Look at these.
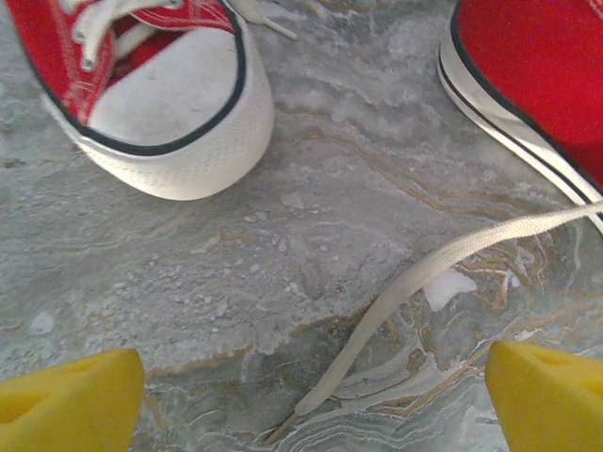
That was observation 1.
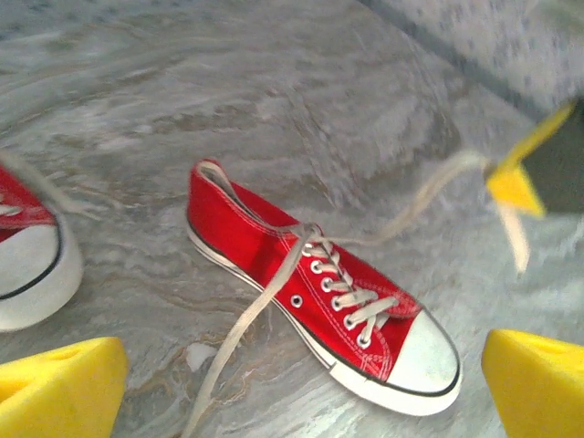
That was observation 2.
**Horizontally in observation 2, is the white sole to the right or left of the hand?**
left

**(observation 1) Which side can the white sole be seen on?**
right

